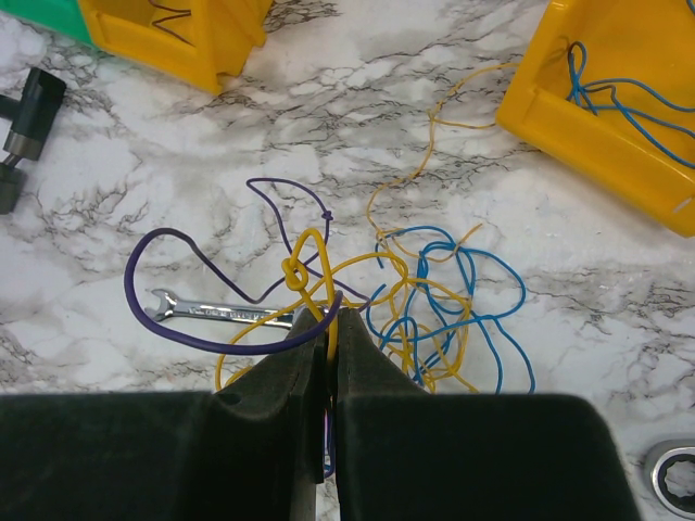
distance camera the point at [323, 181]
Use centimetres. 30 cm
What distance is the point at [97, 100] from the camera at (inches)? 14 in
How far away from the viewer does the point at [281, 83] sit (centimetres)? 32 cm
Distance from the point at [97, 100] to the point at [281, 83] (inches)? 7 in
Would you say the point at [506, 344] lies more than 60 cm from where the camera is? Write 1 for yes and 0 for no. 0
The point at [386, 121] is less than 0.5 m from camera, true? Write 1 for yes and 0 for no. 1
